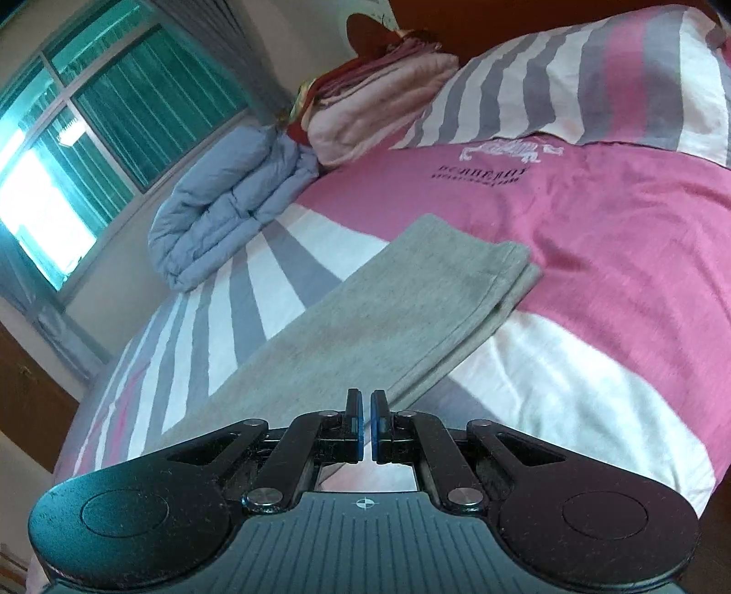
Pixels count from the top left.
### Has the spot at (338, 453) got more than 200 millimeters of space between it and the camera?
No.

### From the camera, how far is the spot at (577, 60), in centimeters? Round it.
28 centimeters.

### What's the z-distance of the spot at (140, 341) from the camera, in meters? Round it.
0.90 meters.

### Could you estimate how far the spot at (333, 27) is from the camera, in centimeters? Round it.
113 centimeters.

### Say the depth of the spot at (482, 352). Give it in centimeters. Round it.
20 centimeters.

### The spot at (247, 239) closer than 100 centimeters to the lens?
Yes.

